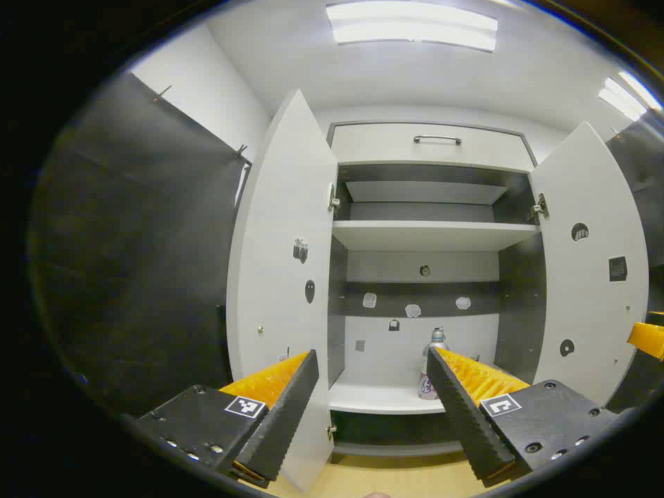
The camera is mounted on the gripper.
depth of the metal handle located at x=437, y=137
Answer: 47.8 centimeters
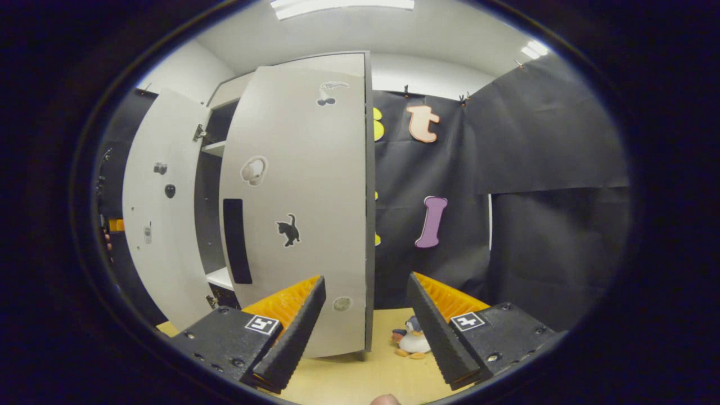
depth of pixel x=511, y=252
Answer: 58.1 centimeters
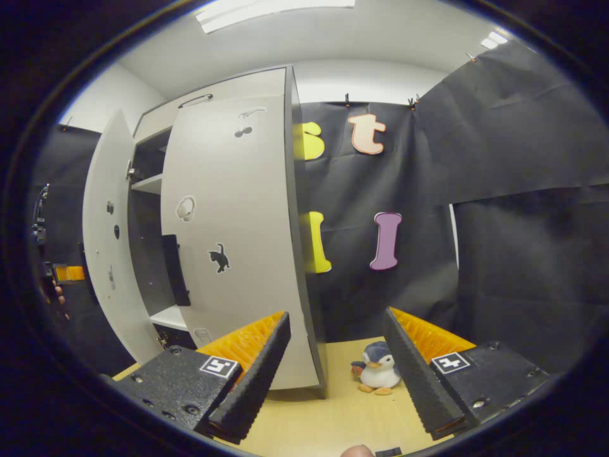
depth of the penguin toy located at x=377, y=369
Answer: 44.2 centimeters
